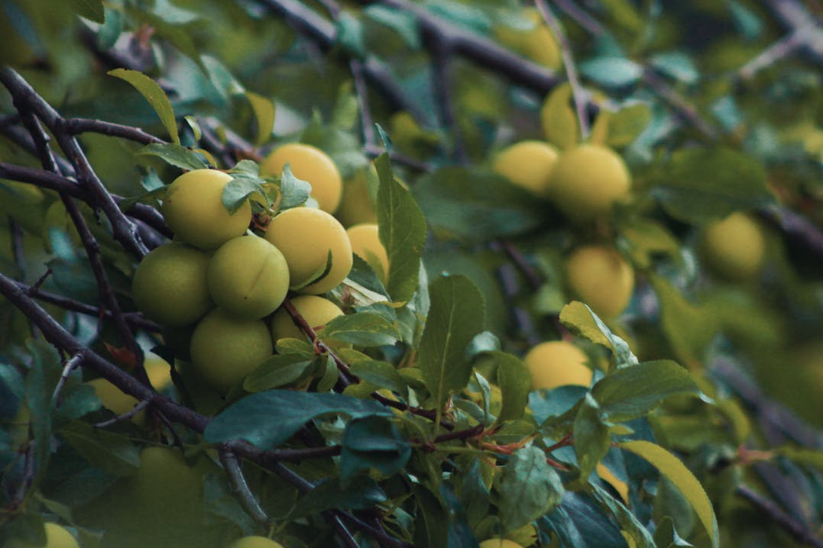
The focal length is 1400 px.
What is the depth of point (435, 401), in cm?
50.8
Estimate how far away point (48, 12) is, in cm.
39.0
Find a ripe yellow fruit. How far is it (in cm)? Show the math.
Position in the image: (202, 209)
Edge pixels: (171, 183), (237, 236)
Span in pixels = √((237 - 171)² + (236 - 183)²) = 85 px
Physical span ≈ 3.0 cm
Depth = focal length · physical span / span in pixels = 1400 · 3.0 / 85 = 49.4 cm
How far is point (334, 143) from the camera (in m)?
0.674
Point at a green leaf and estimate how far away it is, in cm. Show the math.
Position in the image: (282, 414)
Edge pixels: (203, 430), (385, 407)
Span in pixels = √((385 - 203)² + (430 - 407)²) = 183 px
Physical span ≈ 6.3 cm
Depth = focal length · physical span / span in pixels = 1400 · 6.3 / 183 = 48.2 cm
